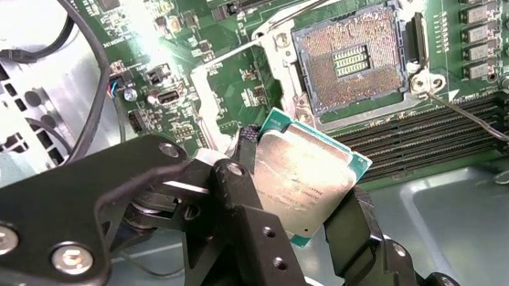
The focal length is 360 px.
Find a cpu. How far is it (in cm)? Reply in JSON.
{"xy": [304, 180], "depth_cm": 15.0}
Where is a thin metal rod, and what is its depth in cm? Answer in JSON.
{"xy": [467, 114], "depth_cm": 18.8}
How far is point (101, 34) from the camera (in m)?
0.207
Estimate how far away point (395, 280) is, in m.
0.099
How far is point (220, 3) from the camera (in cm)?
19.6
